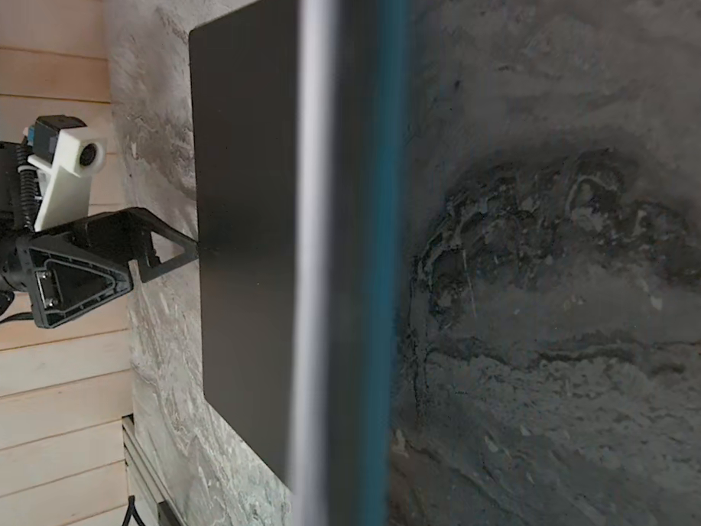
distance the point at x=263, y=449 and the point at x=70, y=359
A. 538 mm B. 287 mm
A

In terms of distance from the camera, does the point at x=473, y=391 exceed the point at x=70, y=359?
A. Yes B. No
B

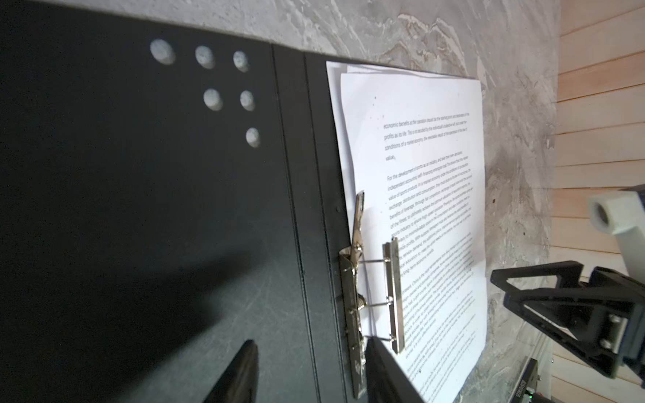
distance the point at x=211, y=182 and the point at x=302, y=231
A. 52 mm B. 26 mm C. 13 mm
A

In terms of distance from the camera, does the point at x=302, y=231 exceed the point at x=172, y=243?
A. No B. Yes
B

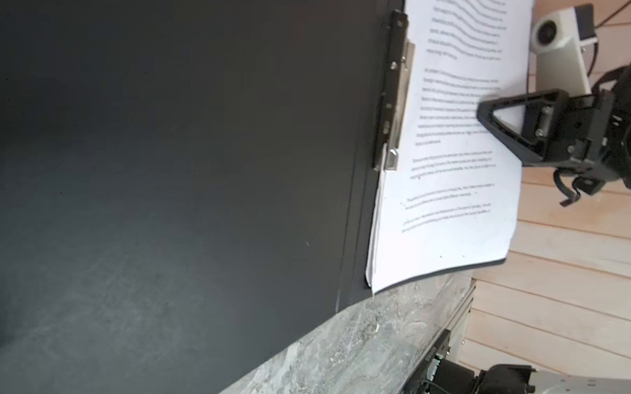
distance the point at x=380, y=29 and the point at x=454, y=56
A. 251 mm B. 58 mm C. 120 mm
C

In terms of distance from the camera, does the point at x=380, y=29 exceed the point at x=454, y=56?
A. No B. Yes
A

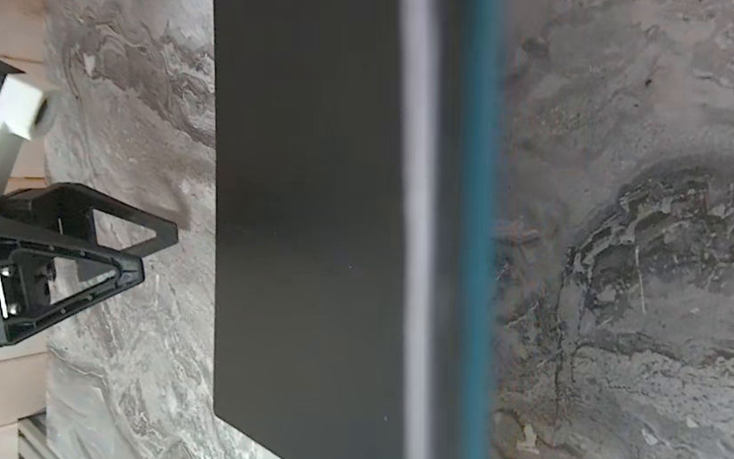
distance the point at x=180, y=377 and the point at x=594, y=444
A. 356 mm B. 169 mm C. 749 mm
A

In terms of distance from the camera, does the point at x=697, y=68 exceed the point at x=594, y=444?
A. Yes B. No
B

